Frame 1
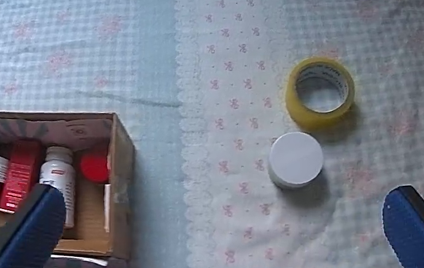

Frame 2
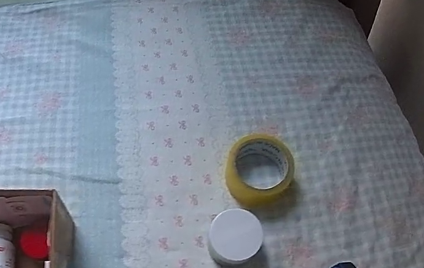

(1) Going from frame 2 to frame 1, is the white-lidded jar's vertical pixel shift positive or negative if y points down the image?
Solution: negative
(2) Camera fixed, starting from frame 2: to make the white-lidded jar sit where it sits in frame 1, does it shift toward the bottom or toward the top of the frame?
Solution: toward the top
